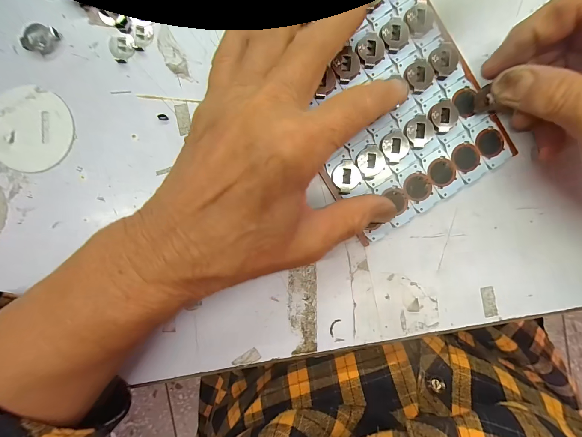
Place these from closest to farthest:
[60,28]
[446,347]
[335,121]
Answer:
[335,121] < [60,28] < [446,347]

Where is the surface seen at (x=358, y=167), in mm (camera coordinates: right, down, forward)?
(43, -32, 168)

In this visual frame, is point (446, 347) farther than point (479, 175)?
Yes

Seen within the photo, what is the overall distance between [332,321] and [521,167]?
0.160 metres

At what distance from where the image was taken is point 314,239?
13.6 cm

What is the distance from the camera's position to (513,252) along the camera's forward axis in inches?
6.94

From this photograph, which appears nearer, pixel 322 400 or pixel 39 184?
pixel 39 184

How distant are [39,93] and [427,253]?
27.2 cm

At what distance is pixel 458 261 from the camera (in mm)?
176

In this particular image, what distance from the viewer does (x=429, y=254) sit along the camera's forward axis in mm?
176

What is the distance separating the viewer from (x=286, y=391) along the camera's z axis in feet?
0.692

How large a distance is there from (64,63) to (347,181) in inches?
7.73

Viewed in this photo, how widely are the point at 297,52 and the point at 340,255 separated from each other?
0.388 ft

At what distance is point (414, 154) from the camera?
17.2cm

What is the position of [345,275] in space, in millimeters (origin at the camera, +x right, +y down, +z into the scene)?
(37, 38, 176)

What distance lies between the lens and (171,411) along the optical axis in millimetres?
944

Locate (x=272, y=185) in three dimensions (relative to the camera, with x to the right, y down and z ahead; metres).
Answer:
(-0.008, -0.014, 0.113)

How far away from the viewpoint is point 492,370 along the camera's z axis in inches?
8.15

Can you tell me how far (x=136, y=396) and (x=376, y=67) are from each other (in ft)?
3.936

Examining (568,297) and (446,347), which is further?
(446,347)

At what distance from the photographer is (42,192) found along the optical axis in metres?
0.172

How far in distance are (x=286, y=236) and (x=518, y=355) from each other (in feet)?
0.936

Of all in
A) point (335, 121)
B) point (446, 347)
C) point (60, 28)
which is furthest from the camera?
point (446, 347)
